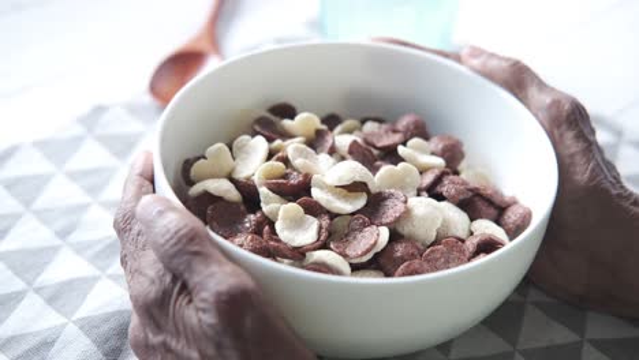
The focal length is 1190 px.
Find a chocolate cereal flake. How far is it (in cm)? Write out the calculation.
Position in the image: (357, 239)
Edges: (340, 254), (374, 225)
Span in the image = √((374 − 340)² + (254 − 225)²) = 45 px
Actual span ≈ 1.7 cm
Distance from the camera = focal length × actual span ÷ span in the image = 1190 × 1.7 ÷ 45 = 45.0 cm
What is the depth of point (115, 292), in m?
0.504
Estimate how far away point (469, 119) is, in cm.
53.8
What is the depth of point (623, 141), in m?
0.609
